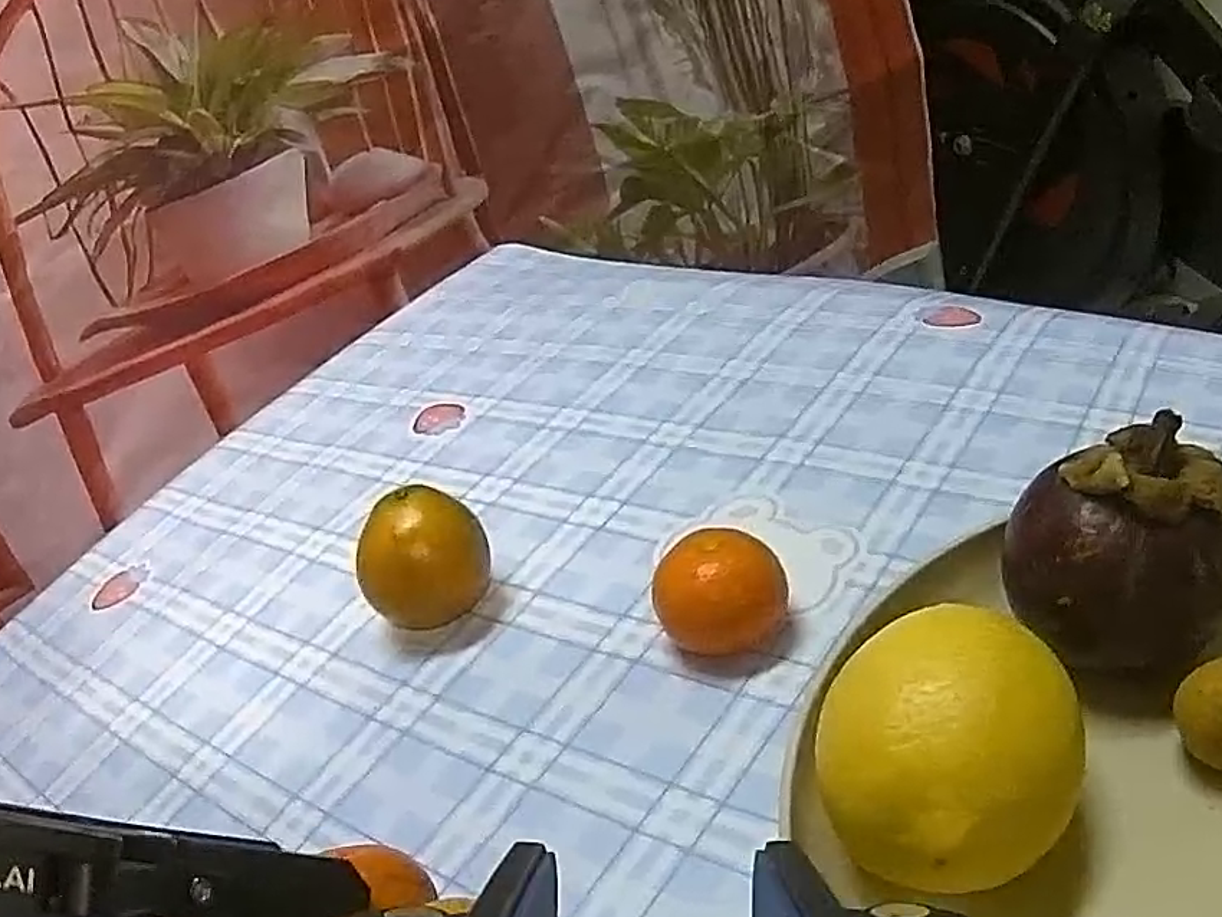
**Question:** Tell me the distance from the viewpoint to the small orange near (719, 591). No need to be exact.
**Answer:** 29 cm

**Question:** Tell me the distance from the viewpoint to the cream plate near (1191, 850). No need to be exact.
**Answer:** 21 cm

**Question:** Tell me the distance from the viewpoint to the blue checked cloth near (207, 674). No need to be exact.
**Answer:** 36 cm

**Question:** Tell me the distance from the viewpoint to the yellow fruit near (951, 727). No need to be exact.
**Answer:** 19 cm

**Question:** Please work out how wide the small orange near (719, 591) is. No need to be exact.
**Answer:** 4 cm

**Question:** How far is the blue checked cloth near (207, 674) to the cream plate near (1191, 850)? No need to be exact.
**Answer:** 31 cm

